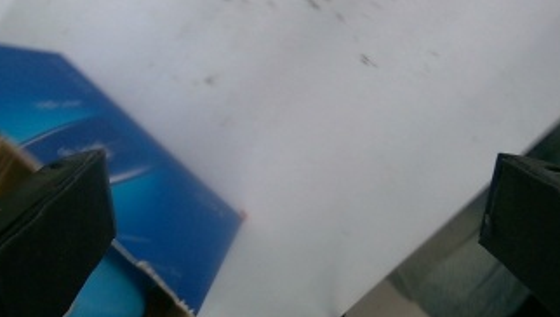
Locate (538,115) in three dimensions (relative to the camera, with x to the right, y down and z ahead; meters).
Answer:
(0.227, -0.038, 0.343)

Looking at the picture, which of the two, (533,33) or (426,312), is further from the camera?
(426,312)

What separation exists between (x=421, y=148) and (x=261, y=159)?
148 millimetres

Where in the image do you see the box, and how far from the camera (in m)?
[126, 168], 0.283 m

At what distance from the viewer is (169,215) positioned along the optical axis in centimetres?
27.9

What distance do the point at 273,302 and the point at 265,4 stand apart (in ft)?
0.961

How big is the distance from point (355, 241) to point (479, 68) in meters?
0.192

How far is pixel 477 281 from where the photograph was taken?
0.486m

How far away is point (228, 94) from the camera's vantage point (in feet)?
1.160

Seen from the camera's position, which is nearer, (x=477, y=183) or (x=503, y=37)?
(x=503, y=37)

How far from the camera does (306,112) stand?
1.158 feet

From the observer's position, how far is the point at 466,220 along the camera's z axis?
1.639 ft

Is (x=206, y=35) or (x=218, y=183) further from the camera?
(x=218, y=183)

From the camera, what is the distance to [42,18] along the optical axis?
34.9 centimetres

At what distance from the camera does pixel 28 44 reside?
35.5 centimetres

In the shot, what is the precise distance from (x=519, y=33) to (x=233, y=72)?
24.9 cm

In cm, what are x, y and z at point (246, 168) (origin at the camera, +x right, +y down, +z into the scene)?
(-3.4, 0.9, 36.7)

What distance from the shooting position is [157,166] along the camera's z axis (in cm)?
32.3
